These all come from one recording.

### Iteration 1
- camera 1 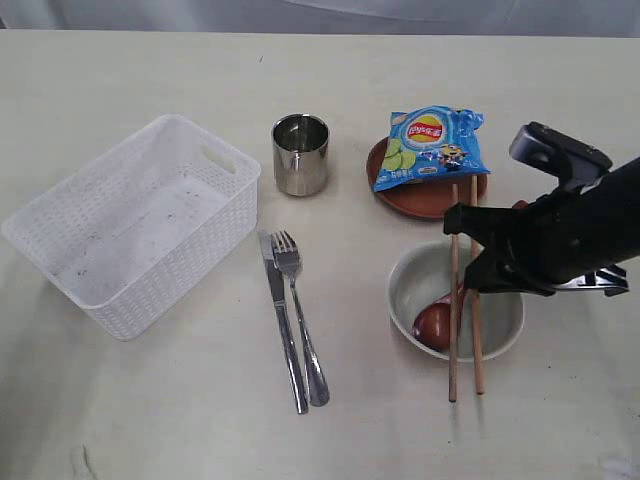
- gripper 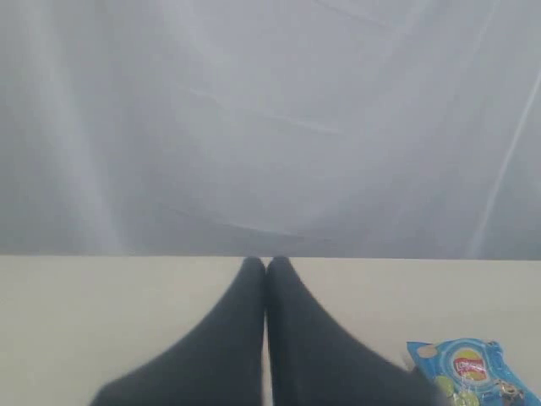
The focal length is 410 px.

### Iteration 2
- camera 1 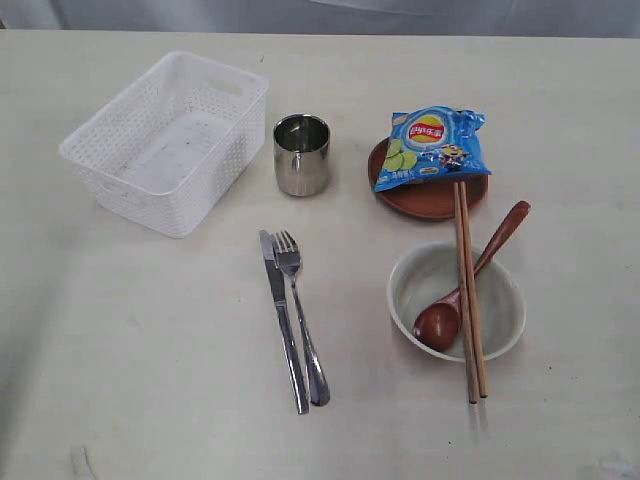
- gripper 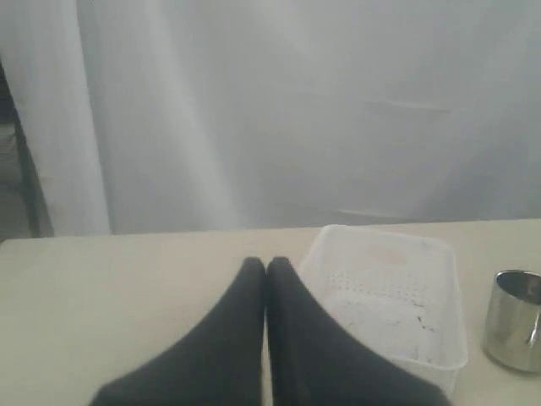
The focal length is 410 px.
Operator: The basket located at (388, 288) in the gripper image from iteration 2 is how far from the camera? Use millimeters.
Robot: 509
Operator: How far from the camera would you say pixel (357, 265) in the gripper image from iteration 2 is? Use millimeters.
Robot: 514
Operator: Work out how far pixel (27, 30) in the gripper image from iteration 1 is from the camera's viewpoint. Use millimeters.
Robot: 664
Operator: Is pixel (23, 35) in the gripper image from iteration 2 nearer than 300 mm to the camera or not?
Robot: nope
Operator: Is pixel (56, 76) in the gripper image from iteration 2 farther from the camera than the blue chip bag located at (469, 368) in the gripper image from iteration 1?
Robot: yep
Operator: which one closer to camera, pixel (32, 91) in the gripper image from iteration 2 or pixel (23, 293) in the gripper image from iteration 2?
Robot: pixel (23, 293) in the gripper image from iteration 2
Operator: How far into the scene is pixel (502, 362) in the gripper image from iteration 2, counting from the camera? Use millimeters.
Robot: 411
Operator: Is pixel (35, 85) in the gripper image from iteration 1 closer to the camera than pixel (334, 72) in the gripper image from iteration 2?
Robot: yep
